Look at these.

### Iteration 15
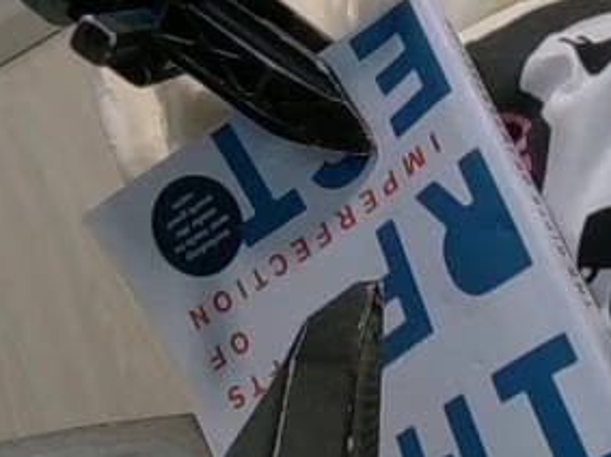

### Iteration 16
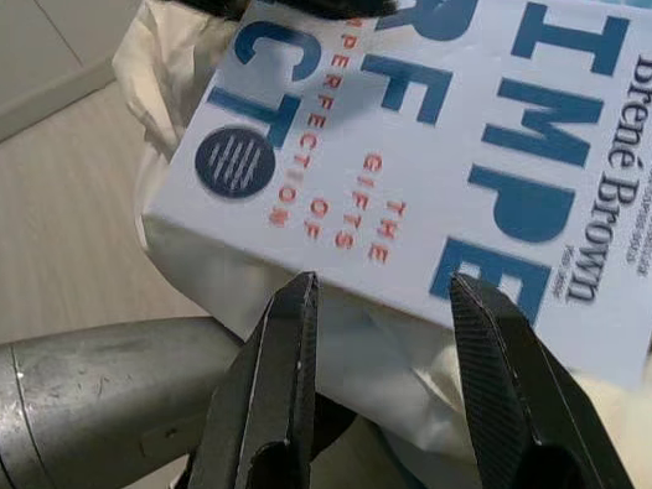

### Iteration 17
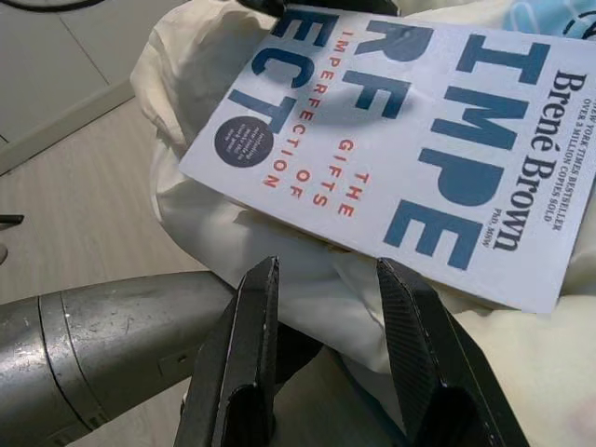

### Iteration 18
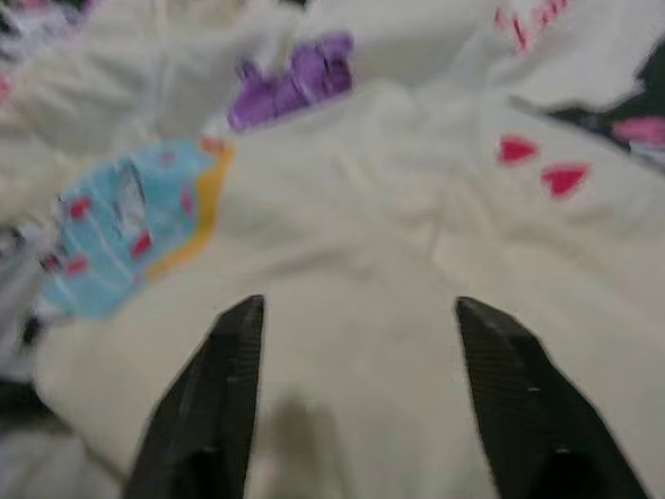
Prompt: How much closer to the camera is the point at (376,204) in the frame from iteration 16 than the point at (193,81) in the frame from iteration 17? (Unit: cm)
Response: 9.5 cm

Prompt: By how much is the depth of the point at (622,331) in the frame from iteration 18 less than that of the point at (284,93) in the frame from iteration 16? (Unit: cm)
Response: 6.2 cm

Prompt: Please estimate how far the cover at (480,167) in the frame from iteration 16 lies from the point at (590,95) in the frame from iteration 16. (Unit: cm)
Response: 4.9 cm

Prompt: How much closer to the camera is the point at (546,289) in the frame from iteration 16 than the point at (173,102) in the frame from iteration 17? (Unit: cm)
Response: 14.7 cm

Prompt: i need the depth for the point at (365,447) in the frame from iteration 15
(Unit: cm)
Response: 8.4 cm

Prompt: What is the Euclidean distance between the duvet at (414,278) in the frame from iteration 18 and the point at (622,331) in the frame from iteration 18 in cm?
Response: 7.5 cm

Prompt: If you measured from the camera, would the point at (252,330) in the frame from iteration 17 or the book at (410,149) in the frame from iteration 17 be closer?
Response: The point at (252,330) in the frame from iteration 17

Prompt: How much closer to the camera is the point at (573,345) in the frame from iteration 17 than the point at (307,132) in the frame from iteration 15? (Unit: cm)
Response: 14.4 cm

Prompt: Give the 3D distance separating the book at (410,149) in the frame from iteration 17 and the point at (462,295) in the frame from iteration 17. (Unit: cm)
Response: 7.3 cm

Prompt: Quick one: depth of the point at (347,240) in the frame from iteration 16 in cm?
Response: 20.1 cm

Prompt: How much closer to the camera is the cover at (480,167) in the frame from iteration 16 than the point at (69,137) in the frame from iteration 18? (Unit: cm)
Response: 11.0 cm

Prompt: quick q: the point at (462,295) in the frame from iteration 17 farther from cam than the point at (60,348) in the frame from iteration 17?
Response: No

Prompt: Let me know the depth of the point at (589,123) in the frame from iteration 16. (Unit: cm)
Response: 17.9 cm

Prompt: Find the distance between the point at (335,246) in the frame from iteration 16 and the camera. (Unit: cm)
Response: 20.3 cm

